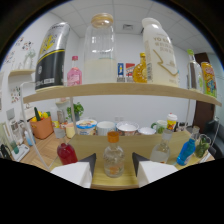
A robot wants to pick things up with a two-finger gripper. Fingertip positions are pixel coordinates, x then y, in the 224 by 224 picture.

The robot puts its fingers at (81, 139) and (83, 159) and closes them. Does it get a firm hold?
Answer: No

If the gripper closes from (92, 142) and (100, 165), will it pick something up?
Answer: No

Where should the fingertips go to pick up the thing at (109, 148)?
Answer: [[94, 155], [132, 146]]

